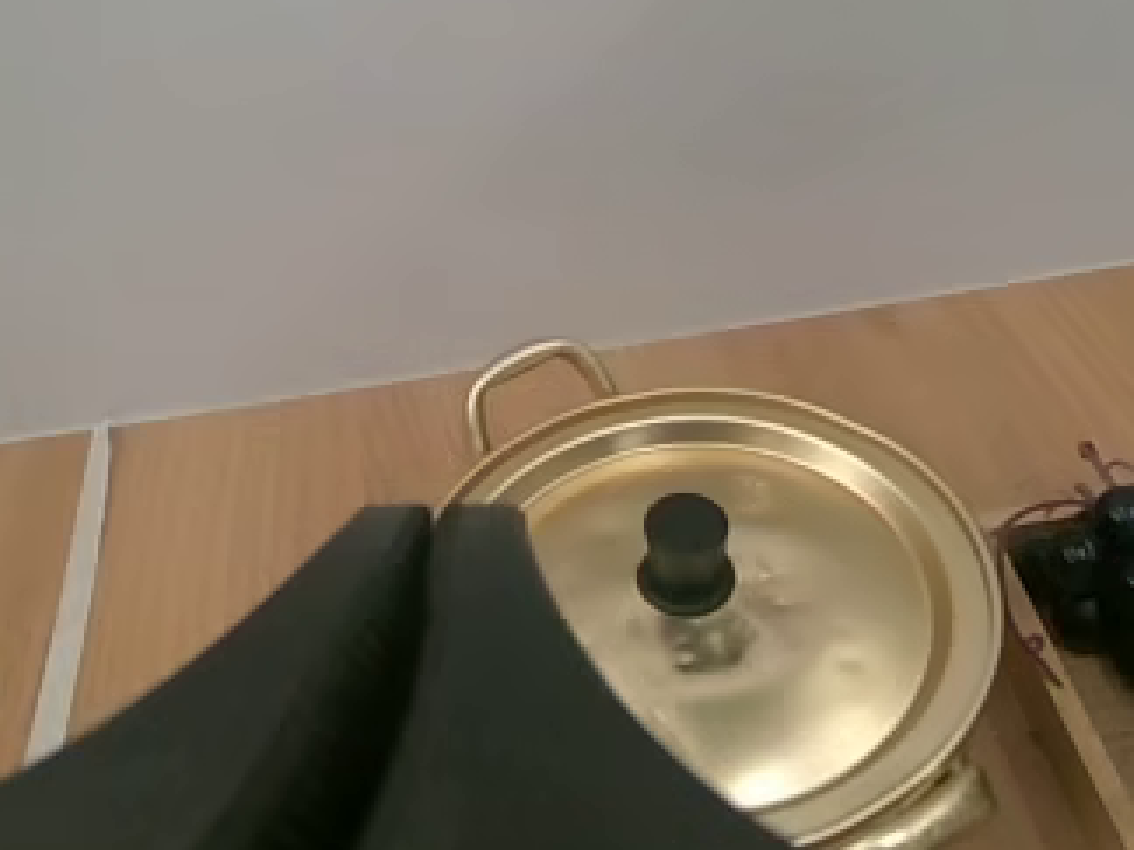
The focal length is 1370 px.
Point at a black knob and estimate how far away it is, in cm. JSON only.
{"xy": [687, 578], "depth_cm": 37.2}
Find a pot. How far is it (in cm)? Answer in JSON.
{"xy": [764, 575], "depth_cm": 38.8}
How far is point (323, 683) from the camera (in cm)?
8.5
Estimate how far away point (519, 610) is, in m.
0.102
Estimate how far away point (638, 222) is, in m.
0.560
